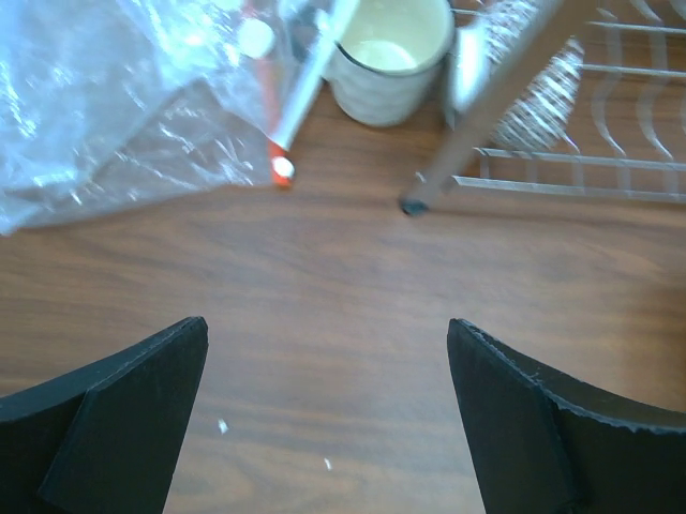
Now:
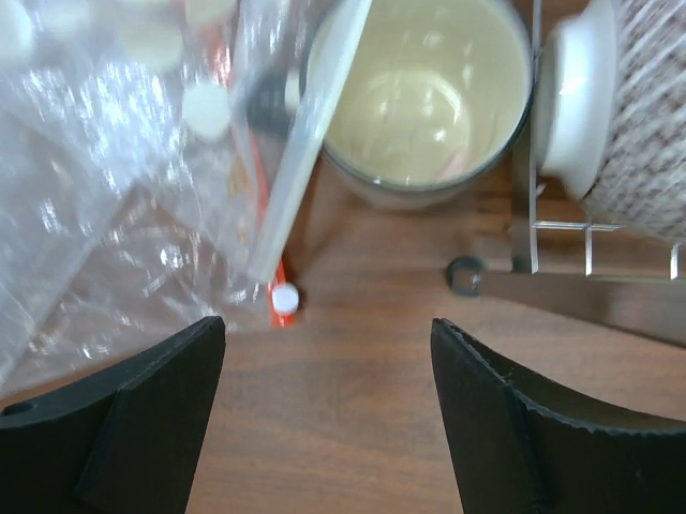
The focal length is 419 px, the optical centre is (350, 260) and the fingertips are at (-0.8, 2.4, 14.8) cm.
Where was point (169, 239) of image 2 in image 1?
[206, 121]
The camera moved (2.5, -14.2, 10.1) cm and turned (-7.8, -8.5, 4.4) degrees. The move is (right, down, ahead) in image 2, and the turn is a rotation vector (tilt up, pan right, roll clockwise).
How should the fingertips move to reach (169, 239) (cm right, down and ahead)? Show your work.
Same point in image 1: (206, 121)
Lens distortion: small
With the camera's turn undone = (206, 121) rotated by (7.8, 8.5, -4.4) degrees = (254, 71)
Shift in y = 71 - 239 = -168 px
Pixels from centre = 71 - 260 = -189 px
Depth = (focal length * move down - pixels from centre * move ahead) / shift = (419 * (-14.2) - (-189) * 10.1) / (-168) = (-5949.8 - (-1908.9)) / (-168) = -4040.9 / (-168) = 24.1 cm
Right of the camera = (x - centre x) * depth / focal length = (169 - 350) * 24.1 / 419 = -10.4 cm
Down from the camera = (y - centre y) * depth / focal length = (239 - 260) * 24.1 / 419 = -1.2 cm
From the fingertips = (right, down, depth) - fingertips = (-10.4, -1.2, 24.1) - (-0.8, 2.4, 14.8) = (-9.6, -3.6, 9.3) cm
Between the fingers? no
